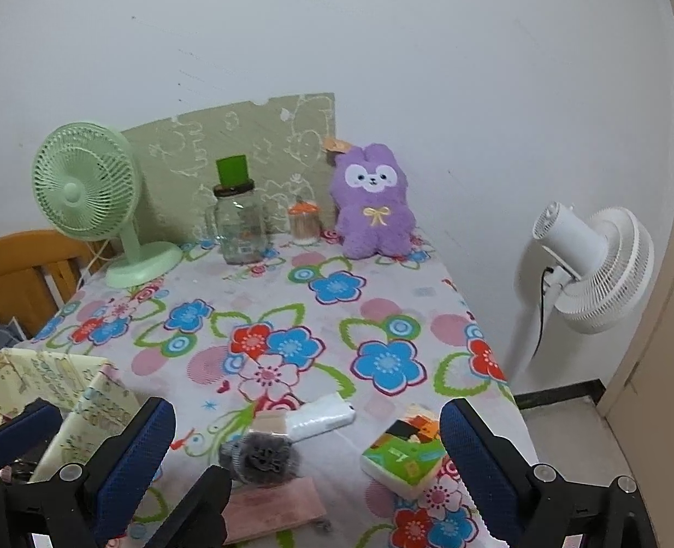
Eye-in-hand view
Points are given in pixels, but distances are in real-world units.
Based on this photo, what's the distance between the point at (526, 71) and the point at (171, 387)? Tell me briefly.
Roughly 853 mm in a straight line.
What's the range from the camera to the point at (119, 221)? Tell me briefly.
Estimated at 477 mm.
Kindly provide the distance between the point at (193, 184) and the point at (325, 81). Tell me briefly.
About 343 mm apart.
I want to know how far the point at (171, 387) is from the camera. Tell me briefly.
326 mm or so.
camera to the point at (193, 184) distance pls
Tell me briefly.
The point at (193, 184) sits about 651 mm away.
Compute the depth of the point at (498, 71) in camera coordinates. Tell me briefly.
The point at (498, 71) sits about 551 mm away.
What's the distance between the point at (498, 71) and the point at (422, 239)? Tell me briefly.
About 410 mm, straight-line.
